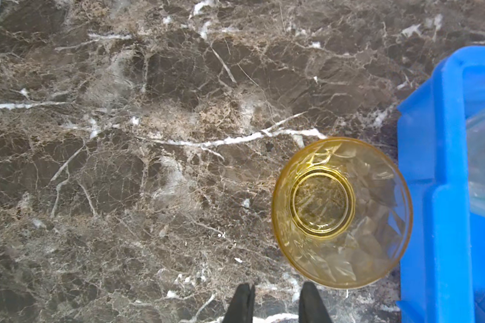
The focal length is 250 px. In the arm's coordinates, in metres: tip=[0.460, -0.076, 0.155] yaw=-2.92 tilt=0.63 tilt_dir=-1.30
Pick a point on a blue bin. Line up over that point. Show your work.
Blue bin: pixel (449, 243)
Spot straight below the gripper: (278, 241)
Gap right in the image ≈ 0.096 m
Gap up in the image ≈ 0.013 m
Image right, in the arm's axes = (cos(yaw), sin(yaw)) = (cos(-2.92), sin(-2.92)) = (-0.976, -0.220)
Image up, in the arm's axes = (-sin(yaw), cos(yaw)) = (0.220, -0.976)
Move = gap right × image right + gap up × image up = 0.096 × (-0.976, -0.220) + 0.013 × (0.220, -0.976) = (-0.091, -0.034) m
New position = tip + move = (0.460, -0.076) + (-0.091, -0.034) = (0.369, -0.110) m
Length of the move = √((-0.091)² + (-0.034)²) = 0.097 m
Already lined up (within 0.02 m)? 0.097 ≥ 0.02, so no
